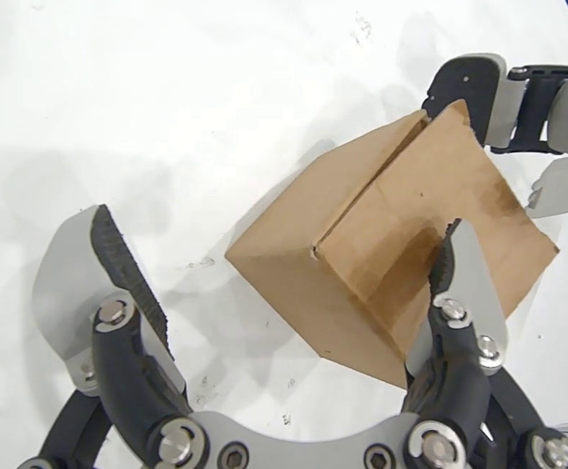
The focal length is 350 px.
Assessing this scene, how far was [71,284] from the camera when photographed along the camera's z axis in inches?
3.11

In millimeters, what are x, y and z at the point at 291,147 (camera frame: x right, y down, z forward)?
(5, -49, 193)

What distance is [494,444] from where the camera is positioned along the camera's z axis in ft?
0.244

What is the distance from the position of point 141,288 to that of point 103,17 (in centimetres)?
13.3

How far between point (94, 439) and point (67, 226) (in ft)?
0.169

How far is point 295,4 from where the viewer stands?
0.202 meters

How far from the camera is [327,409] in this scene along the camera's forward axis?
0.190 metres

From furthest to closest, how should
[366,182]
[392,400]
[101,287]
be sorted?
[392,400] > [366,182] > [101,287]

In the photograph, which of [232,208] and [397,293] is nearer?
[397,293]

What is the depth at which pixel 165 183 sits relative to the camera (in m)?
0.159

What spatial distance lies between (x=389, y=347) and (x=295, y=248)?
44mm

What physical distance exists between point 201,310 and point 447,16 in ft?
1.015

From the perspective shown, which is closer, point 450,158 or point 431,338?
point 431,338

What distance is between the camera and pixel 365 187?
0.351ft

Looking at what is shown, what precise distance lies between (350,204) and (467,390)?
0.057 m

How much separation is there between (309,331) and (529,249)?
0.326 ft

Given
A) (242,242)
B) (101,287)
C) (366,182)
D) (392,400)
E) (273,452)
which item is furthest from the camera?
(392,400)

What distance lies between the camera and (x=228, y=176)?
0.174 m

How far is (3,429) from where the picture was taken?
0.409 ft

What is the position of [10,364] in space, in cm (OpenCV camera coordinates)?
(-10.0, 4.7, 12.7)

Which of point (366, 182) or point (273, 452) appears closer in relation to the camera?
point (273, 452)

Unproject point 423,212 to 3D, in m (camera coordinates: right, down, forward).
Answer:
(0.047, -0.007, 0.114)

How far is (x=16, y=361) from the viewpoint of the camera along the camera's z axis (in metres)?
0.129
